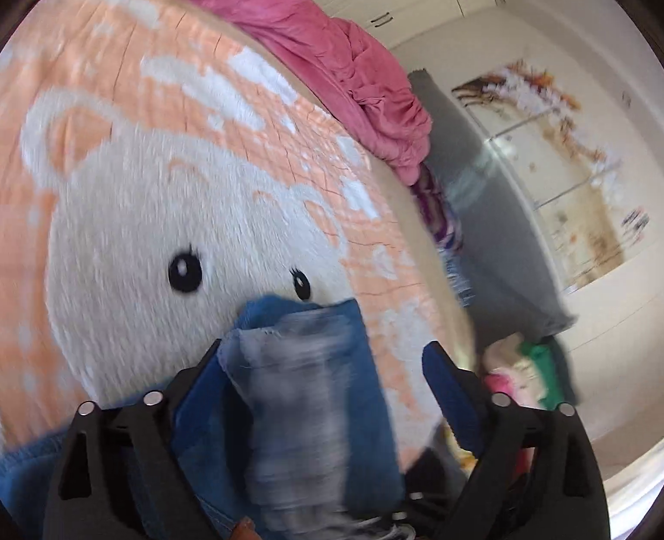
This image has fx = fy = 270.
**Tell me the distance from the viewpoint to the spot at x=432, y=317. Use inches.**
About 22.8 in.

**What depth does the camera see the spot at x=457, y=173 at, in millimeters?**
About 1446 mm.

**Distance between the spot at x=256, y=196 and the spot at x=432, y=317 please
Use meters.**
About 0.492 m.

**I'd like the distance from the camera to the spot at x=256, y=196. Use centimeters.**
About 23.8 cm.

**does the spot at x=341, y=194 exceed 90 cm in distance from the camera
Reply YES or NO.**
NO.

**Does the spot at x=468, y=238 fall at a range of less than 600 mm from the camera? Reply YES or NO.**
NO.

